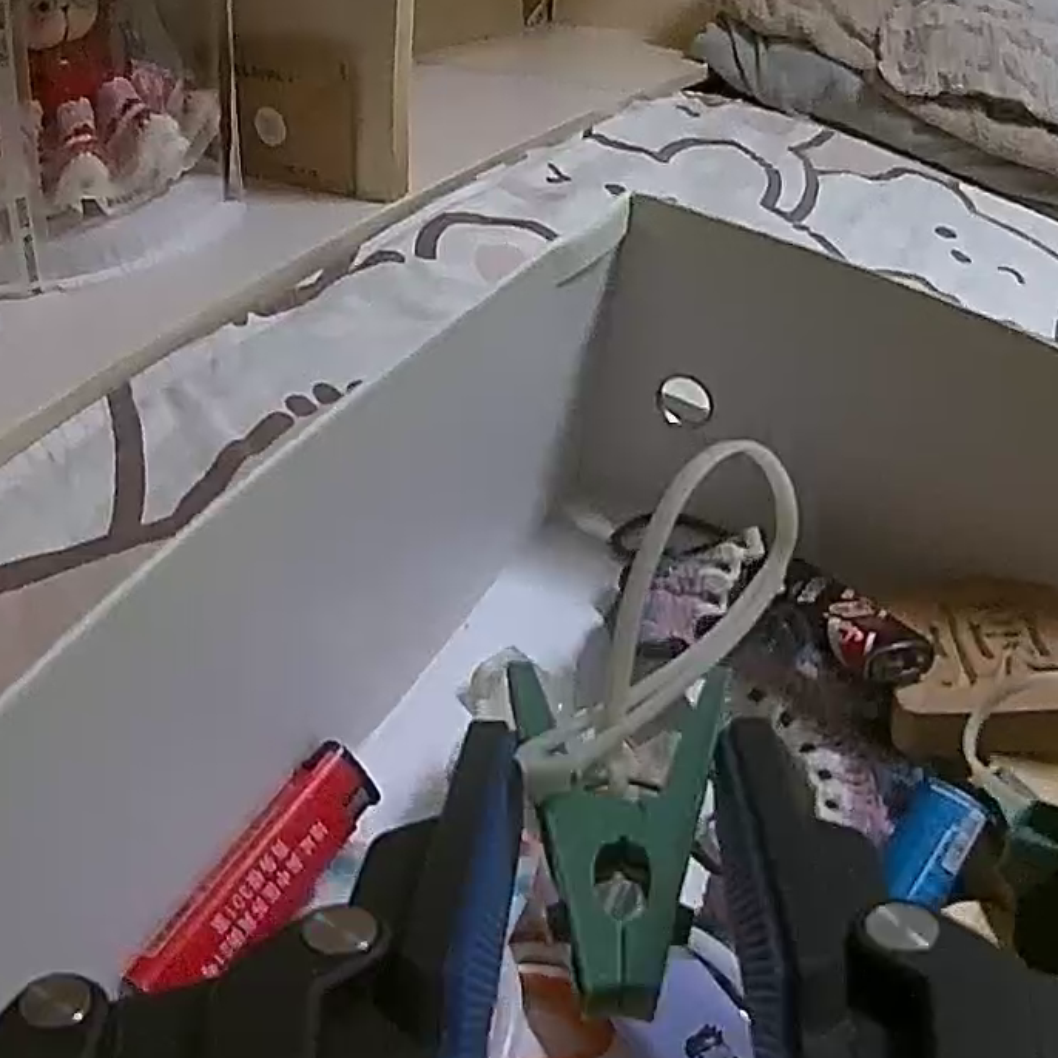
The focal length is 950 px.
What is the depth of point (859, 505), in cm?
31.2
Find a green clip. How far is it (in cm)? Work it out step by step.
Position in the image: (616, 849)
Edges: (537, 818), (689, 850)
Size in pixels = sqrt((689 - 537)^2 + (850 - 818)^2) = 155 px
Real size ≈ 1.8 cm
Depth = focal length * real size / size in pixels = 950 * 1.8 / 155 = 11.0 cm
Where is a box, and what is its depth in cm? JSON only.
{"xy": [401, 542], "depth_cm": 22.4}
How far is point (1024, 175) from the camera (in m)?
0.84
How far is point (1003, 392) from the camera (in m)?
0.27
